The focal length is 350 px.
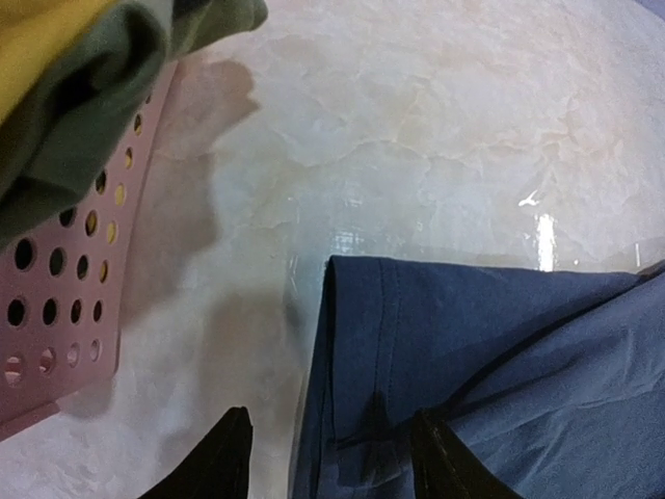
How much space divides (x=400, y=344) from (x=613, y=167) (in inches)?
6.93

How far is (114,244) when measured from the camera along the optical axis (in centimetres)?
11.9

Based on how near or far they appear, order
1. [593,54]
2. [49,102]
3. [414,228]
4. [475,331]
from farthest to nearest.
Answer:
[593,54], [414,228], [475,331], [49,102]

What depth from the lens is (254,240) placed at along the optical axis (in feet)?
0.47

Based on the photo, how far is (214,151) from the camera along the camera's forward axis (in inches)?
5.83

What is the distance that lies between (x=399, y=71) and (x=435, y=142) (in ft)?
0.14

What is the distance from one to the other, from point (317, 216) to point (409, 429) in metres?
0.09

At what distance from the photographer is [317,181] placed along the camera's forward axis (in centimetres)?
14.9

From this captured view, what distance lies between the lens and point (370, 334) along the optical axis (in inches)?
4.96

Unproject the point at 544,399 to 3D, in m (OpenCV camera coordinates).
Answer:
(0.091, 0.066, 0.121)

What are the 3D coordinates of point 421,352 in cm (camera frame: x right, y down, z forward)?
(3.4, 4.1, 12.6)

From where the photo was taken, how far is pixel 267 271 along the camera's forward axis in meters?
0.14

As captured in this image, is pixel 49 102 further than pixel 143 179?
No

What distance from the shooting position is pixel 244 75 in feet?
0.51

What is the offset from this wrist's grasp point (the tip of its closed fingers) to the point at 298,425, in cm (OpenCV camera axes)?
(-1.3, 2.1, 3.8)

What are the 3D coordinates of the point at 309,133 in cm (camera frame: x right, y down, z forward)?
(-0.9, -4.9, 15.3)

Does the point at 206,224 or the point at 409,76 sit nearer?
the point at 206,224

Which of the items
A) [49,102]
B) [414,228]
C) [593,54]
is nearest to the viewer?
[49,102]

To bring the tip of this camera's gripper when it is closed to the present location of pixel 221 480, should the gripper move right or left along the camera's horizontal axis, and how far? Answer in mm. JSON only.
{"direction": "left", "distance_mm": 25}

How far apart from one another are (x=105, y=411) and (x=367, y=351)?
0.12 meters

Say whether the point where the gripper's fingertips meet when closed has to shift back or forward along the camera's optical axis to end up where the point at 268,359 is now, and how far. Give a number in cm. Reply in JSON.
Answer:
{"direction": "forward", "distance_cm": 4.2}

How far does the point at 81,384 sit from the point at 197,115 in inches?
4.90

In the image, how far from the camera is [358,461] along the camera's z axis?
0.12 metres

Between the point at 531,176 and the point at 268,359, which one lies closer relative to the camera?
the point at 268,359

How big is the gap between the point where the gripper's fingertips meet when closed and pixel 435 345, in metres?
0.05

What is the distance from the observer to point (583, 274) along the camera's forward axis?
142mm
